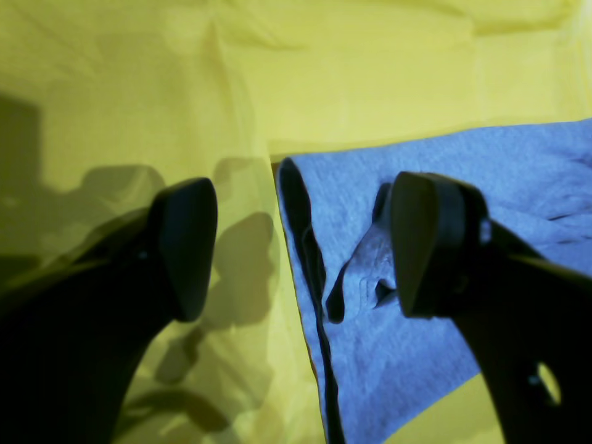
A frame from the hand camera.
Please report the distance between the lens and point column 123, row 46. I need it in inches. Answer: 6.6 in.
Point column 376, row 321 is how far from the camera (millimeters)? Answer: 215 mm.
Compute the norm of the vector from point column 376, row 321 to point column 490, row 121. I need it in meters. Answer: 0.207 m.
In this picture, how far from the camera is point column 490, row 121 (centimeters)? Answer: 28.7 cm.
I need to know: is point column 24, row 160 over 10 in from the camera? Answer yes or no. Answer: No.
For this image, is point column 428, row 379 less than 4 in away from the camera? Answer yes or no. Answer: No.
